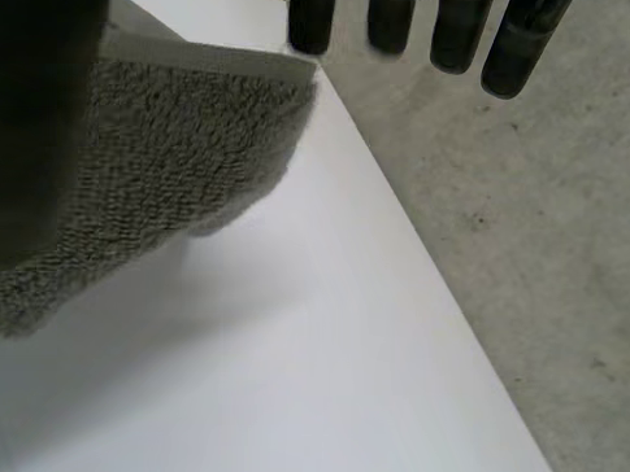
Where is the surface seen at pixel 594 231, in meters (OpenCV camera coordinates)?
(0.309, -0.005, 0.572)

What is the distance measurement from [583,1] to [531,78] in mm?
95

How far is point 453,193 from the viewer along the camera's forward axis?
64.3cm

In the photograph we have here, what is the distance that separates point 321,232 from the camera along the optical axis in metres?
0.461

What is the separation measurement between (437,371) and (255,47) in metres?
0.396

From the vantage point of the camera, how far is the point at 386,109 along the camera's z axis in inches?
26.57

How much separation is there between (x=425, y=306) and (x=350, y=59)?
13.86 inches

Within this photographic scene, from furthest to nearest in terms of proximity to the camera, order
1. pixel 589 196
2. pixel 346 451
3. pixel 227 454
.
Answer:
1. pixel 589 196
2. pixel 346 451
3. pixel 227 454

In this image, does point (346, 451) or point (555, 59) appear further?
point (555, 59)

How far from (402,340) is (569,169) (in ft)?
0.938

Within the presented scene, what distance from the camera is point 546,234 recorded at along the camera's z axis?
23.51 inches

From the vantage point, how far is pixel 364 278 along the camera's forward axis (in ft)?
1.586

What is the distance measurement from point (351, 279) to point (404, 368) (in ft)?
0.293

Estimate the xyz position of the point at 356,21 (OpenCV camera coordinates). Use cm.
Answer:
(5.7, -29.3, 68.1)

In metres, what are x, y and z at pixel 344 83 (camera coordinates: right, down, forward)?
(0.041, -0.212, 0.699)

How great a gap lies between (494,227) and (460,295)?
9.5cm

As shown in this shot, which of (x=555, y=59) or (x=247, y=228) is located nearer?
(x=247, y=228)

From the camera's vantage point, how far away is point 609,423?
58.6 cm

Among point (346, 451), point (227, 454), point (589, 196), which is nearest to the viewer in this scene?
point (227, 454)

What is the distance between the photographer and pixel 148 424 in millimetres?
229

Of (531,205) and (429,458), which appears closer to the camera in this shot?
(429,458)

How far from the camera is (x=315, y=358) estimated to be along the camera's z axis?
353mm

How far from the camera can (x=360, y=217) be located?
0.550 metres
